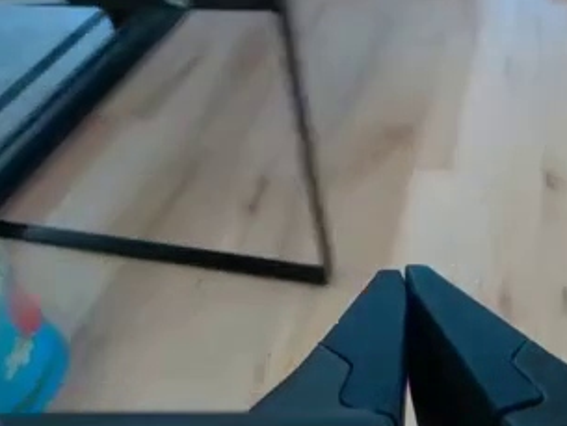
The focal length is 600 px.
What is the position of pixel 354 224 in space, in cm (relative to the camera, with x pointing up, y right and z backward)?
(-0.6, 3.7, -30.6)

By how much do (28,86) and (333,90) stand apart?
2.050 metres

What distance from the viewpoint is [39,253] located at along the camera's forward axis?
1.073 feet

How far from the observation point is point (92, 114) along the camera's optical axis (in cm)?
41.8

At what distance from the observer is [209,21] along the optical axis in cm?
49.6

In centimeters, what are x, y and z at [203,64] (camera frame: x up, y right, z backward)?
(10.9, -5.7, -44.6)

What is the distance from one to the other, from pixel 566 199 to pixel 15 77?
2299 mm

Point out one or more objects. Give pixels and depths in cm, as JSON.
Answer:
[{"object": "thin black post", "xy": [298, 108], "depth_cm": 22.2}]

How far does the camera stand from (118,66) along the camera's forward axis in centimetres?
44.7

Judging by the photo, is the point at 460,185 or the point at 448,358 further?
the point at 460,185

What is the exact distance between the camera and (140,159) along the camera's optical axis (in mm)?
373

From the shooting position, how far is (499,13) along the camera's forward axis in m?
0.437

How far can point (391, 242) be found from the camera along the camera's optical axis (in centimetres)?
29.3

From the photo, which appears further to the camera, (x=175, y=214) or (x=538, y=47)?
(x=538, y=47)

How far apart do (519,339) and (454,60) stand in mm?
360

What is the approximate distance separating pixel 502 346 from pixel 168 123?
349 mm

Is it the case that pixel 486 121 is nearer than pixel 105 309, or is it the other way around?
pixel 105 309

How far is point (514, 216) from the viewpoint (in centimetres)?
29.2
